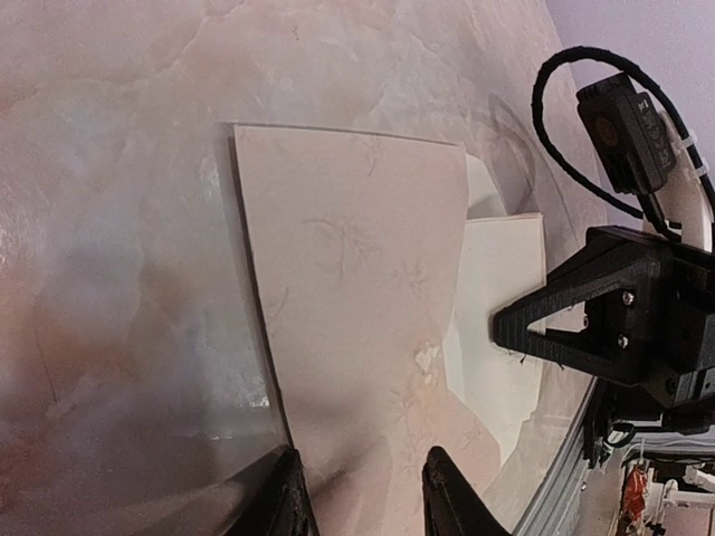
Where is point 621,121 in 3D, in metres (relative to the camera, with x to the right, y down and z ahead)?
(0.110, -0.062, 0.132)

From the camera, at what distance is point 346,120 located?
0.121 m

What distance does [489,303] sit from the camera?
16.6cm

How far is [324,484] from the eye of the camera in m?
0.101

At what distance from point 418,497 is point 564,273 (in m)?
0.115

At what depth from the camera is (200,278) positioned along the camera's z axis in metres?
0.084

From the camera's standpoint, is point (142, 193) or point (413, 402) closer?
point (142, 193)

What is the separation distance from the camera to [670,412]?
297mm

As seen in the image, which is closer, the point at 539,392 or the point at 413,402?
the point at 413,402

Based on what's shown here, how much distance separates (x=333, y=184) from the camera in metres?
0.113

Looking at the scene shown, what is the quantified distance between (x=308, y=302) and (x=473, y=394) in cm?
9.6

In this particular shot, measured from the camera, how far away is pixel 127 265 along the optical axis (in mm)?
72

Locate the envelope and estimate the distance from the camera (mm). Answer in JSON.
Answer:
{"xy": [346, 279], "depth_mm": 113}

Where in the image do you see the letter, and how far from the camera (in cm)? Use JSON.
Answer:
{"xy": [497, 279], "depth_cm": 16.5}

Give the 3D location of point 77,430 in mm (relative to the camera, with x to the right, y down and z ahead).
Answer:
(-56, 32, 61)

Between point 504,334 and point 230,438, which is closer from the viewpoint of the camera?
point 230,438

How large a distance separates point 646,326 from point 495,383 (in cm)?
7.6

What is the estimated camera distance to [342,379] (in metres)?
0.109
